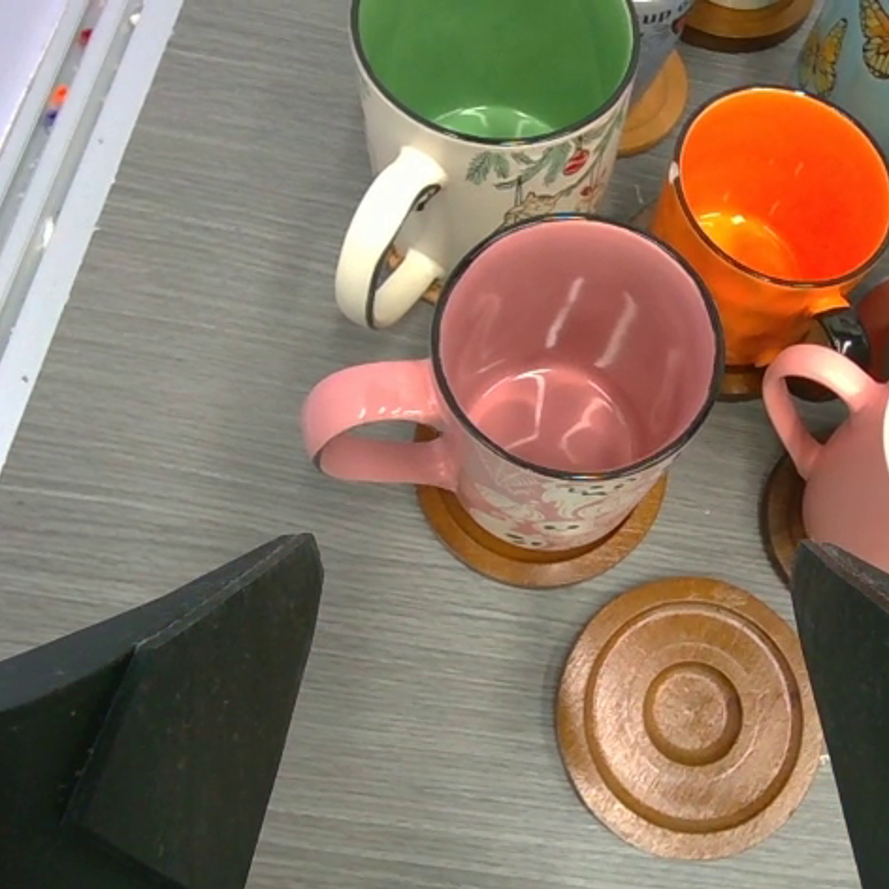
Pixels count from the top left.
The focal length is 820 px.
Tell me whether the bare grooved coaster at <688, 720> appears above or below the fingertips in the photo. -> below
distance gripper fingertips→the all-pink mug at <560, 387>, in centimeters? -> 19.6 centimeters
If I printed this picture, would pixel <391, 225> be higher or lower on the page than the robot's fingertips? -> higher
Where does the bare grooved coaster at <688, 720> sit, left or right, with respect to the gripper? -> right
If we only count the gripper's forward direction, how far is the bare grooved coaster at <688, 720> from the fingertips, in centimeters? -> 4.7 centimeters
